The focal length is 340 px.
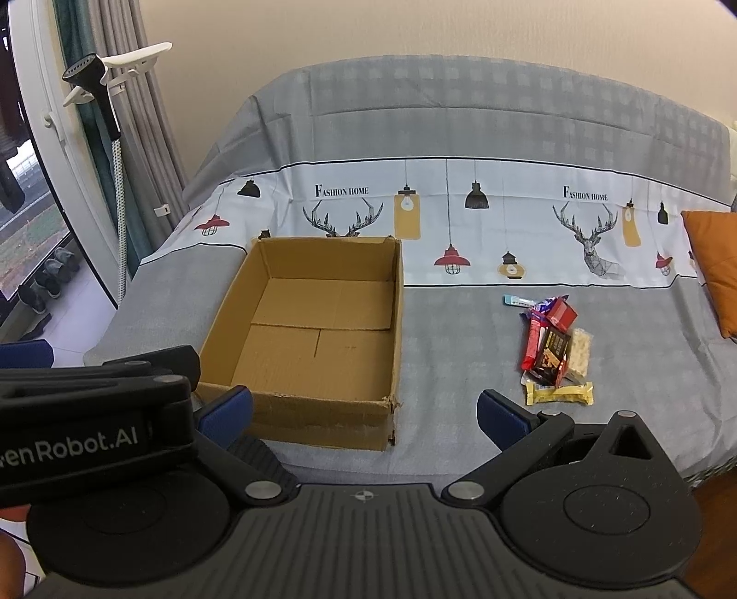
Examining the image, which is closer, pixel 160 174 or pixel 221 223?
pixel 221 223

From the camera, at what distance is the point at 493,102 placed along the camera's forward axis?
66.9 cm

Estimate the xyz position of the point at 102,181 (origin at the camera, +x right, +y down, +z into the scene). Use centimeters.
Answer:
(-81.2, -40.0, 77.4)

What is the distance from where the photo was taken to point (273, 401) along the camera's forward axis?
423mm

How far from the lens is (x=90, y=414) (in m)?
0.05

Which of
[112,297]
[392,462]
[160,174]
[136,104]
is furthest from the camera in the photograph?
[112,297]

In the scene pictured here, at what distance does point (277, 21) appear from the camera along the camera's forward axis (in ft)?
2.25

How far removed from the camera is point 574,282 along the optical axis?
0.68 m

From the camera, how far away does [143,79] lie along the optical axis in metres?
0.74

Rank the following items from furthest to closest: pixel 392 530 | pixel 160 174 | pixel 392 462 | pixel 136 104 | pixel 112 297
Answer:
pixel 112 297 > pixel 160 174 > pixel 136 104 > pixel 392 462 > pixel 392 530

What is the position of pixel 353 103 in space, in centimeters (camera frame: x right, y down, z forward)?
(-2.9, -49.4, 71.7)

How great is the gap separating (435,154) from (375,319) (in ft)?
1.39

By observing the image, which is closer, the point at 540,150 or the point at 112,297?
the point at 540,150

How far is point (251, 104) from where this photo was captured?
73.6 cm

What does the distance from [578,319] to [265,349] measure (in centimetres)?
61.4

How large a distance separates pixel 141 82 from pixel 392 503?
1248 mm

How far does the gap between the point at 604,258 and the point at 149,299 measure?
987 mm

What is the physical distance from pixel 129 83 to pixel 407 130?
818mm

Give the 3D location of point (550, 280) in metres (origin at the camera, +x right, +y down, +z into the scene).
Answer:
(0.412, -0.069, 0.690)

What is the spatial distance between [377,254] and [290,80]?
20.30 inches

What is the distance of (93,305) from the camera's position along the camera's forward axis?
155.9cm

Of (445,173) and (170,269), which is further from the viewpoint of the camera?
(445,173)

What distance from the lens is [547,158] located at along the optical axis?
2.290 feet
